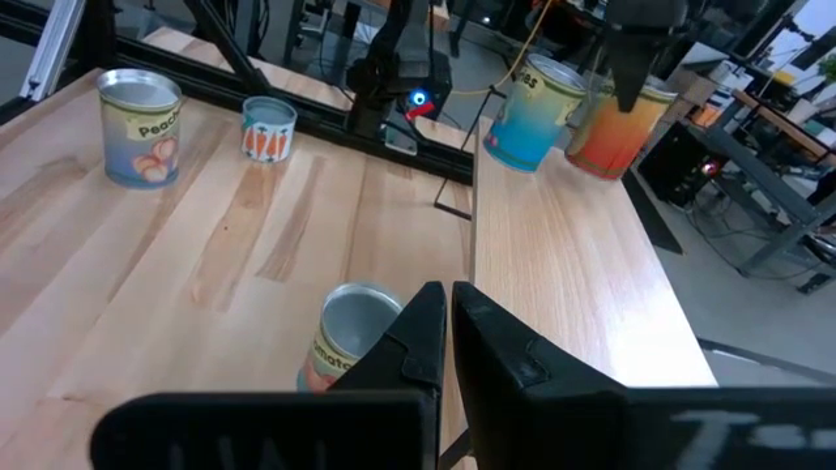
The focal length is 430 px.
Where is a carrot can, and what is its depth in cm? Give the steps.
Pixel: (610, 137)
Edge pixels: (590, 104), (645, 140)
Span in pixels = √((645 - 590)² + (140 - 104)²) = 66 px
Actual span ≈ 6.6 cm
Distance from the camera = focal length · actual span / span in pixels = 430 · 6.6 / 66 = 43.0 cm
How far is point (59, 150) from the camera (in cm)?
43.4
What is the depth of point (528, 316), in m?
0.28
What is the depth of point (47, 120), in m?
0.46
